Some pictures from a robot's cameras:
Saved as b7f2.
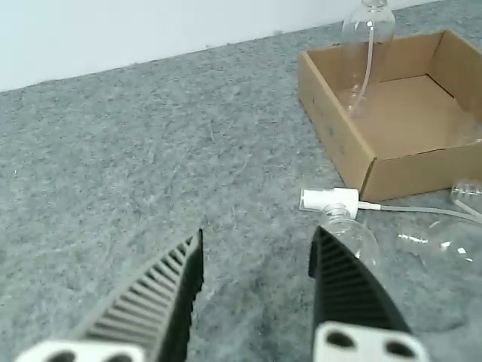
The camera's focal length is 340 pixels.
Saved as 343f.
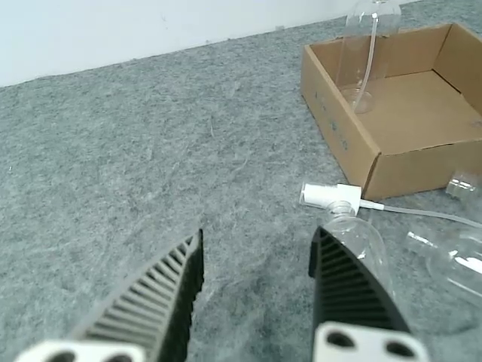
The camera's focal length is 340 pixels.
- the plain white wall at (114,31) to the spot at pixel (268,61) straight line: 19.9 cm
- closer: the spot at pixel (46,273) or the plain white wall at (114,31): the spot at pixel (46,273)
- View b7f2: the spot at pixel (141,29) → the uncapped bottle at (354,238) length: 33.8 cm
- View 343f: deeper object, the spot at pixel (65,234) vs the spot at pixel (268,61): the spot at pixel (268,61)
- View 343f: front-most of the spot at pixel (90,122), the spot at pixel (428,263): the spot at pixel (428,263)
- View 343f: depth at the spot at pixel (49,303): 20.9 cm
